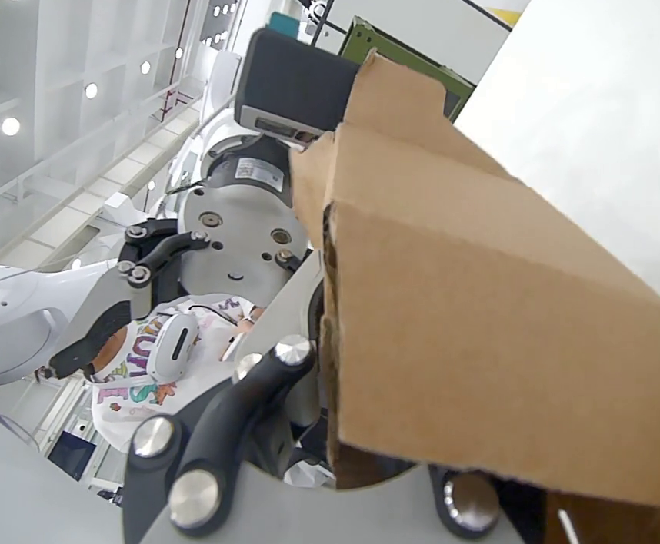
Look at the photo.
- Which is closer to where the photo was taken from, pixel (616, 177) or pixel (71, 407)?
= pixel (616, 177)
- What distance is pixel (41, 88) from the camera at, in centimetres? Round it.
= 440
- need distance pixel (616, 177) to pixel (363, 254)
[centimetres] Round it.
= 27
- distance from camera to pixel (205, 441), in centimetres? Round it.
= 7
